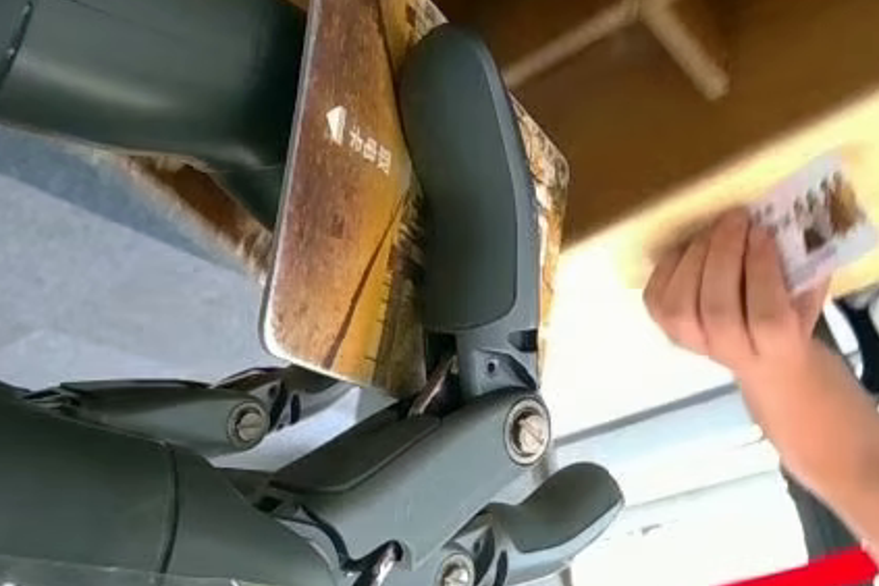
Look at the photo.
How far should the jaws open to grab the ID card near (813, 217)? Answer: 1.8 inches
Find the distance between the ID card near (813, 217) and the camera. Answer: 17.8 inches
